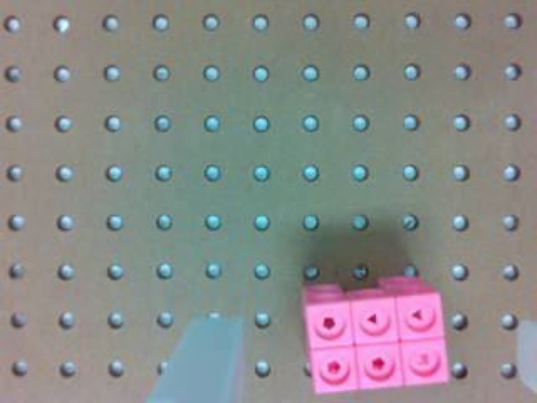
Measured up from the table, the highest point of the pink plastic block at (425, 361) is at 4.0 cm.
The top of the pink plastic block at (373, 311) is 4.1 cm above the table.
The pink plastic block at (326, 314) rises 4.0 cm from the table.
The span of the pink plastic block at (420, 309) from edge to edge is 1.9 cm.
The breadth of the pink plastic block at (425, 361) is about 1.9 cm.
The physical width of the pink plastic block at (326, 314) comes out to 2.0 cm.
